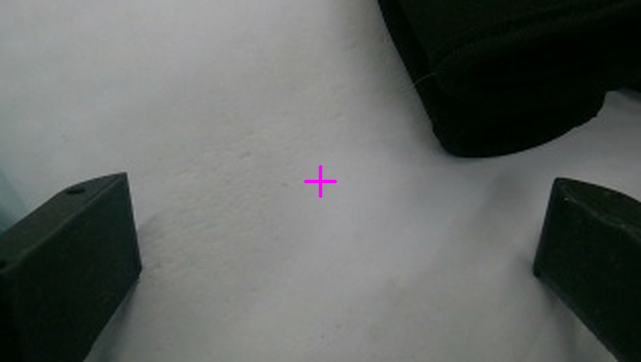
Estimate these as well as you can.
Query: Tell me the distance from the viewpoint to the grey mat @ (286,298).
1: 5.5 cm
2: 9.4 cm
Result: 2: 9.4 cm
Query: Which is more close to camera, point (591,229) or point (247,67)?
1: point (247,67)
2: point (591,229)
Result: 2: point (591,229)
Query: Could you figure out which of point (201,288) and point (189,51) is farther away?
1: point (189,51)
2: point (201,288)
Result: 1: point (189,51)
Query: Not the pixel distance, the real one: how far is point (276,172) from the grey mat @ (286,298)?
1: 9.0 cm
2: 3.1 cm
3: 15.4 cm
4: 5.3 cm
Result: 2: 3.1 cm
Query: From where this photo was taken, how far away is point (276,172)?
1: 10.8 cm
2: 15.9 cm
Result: 1: 10.8 cm
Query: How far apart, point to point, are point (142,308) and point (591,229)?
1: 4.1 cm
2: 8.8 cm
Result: 2: 8.8 cm
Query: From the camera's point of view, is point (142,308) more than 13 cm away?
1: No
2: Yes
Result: 1: No
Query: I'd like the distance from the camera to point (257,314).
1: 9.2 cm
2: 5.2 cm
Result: 1: 9.2 cm
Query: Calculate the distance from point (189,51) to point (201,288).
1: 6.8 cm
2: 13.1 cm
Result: 1: 6.8 cm
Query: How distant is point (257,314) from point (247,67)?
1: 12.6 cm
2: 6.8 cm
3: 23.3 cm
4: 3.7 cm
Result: 2: 6.8 cm
